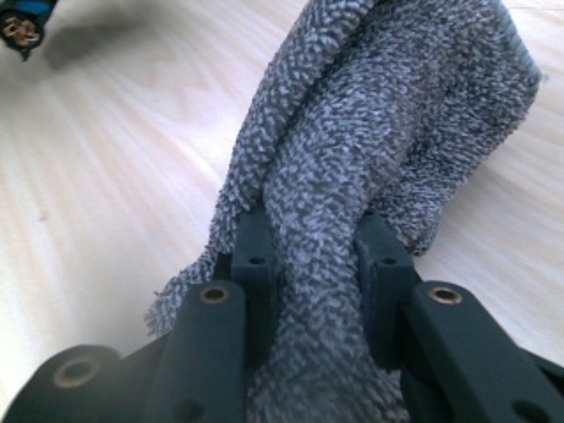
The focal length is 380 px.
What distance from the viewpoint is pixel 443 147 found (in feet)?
0.381

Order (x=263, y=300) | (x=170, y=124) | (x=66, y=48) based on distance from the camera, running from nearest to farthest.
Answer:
1. (x=263, y=300)
2. (x=170, y=124)
3. (x=66, y=48)

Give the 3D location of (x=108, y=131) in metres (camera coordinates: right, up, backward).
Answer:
(-0.098, 0.045, -0.213)

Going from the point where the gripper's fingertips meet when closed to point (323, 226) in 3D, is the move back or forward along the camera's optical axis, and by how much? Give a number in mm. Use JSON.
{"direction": "back", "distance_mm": 25}

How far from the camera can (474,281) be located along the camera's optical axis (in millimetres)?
140

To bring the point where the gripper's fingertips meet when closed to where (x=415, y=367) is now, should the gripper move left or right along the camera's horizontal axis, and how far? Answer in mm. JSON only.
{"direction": "right", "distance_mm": 18}

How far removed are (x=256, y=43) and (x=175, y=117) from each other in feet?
0.216

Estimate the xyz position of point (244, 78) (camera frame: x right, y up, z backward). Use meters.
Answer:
(-0.021, 0.074, -0.211)

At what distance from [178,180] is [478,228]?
13.4 cm

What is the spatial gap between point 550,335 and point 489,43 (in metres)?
0.096

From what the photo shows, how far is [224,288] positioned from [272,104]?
0.046 meters

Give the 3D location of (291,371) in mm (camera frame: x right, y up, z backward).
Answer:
(2, -33, -80)

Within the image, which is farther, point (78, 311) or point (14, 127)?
point (14, 127)

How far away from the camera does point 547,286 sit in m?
0.135

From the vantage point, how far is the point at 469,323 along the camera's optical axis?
0.062m

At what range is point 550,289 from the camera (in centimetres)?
13.4

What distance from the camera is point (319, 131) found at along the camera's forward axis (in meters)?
0.093

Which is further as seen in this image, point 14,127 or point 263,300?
point 14,127

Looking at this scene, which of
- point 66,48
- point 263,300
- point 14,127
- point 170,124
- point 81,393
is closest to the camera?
point 81,393

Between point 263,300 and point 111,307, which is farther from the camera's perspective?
point 111,307

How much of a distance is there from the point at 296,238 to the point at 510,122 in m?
0.073

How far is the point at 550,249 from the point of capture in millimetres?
140

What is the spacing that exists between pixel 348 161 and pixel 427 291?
0.115ft

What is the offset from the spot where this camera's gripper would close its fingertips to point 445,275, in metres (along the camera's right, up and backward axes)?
(0.054, -0.017, -0.030)

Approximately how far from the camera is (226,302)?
0.220 feet

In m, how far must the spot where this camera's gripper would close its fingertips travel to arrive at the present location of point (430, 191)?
0.041

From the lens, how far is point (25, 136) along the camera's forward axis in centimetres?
22.5
